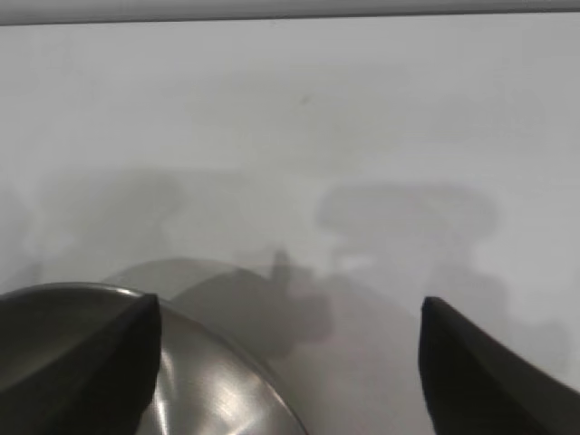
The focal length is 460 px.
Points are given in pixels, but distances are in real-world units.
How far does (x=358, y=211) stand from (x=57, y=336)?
18.5 cm

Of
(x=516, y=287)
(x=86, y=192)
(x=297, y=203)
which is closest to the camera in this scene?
(x=516, y=287)

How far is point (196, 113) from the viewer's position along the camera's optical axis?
12.53 inches

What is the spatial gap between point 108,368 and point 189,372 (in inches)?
8.25

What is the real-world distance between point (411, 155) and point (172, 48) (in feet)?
0.624

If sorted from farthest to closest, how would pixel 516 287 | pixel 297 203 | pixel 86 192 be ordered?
pixel 86 192 > pixel 297 203 > pixel 516 287

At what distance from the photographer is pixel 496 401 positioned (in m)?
0.082

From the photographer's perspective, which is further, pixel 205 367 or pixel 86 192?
pixel 86 192

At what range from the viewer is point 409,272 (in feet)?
0.875

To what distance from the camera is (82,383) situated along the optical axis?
80 mm

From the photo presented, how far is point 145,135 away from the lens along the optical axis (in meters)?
0.326

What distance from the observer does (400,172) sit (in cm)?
27.8

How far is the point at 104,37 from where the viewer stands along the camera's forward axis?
0.355m

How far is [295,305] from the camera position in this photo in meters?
0.280

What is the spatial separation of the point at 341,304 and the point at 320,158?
9.0 cm

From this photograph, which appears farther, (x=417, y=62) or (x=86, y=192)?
(x=86, y=192)

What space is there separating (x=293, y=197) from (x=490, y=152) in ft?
0.387

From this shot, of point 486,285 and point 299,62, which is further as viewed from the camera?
point 299,62

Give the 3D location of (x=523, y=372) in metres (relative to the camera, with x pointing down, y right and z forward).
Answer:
(0.030, 0.042, 0.086)

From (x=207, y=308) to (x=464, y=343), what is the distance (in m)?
0.221

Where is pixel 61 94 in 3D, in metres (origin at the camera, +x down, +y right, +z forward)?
(-0.085, -0.174, 0.351)

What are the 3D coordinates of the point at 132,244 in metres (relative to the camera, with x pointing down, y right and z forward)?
(0.025, -0.108, 0.315)

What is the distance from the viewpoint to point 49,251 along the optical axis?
1.091 feet
